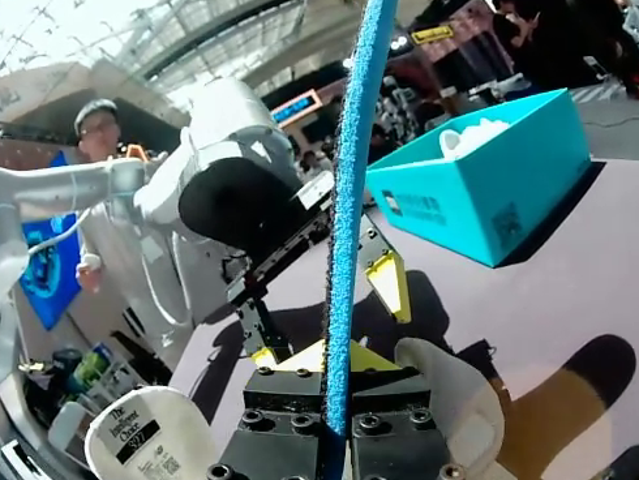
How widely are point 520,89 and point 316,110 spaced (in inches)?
197.63

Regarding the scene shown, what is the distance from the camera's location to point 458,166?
245mm

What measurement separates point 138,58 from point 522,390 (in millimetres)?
6060

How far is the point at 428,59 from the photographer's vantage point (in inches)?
177.92

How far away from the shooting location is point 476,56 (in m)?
3.81

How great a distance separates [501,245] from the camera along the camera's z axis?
0.886 ft

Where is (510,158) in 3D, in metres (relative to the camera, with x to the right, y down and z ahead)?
(0.217, -0.095, 0.249)

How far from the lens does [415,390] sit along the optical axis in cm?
7.0

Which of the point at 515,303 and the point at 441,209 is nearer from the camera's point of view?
the point at 515,303

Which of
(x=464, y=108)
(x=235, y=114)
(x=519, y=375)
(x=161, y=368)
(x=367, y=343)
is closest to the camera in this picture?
(x=519, y=375)

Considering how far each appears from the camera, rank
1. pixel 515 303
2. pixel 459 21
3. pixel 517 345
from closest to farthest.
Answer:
pixel 517 345
pixel 515 303
pixel 459 21

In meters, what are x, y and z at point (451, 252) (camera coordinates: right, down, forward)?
(0.193, 0.018, 0.369)

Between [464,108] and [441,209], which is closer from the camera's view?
[441,209]

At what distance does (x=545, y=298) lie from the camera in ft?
0.63

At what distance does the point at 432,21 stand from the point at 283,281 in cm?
630.5

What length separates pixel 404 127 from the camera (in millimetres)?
4236

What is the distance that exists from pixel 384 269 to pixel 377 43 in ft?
0.38

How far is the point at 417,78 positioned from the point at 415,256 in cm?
587.7

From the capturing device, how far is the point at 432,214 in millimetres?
368

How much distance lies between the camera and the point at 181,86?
498.0cm

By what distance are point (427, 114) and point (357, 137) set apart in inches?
158.78

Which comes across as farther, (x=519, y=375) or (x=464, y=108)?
(x=464, y=108)

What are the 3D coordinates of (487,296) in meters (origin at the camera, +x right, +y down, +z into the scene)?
(0.179, 0.061, 0.252)
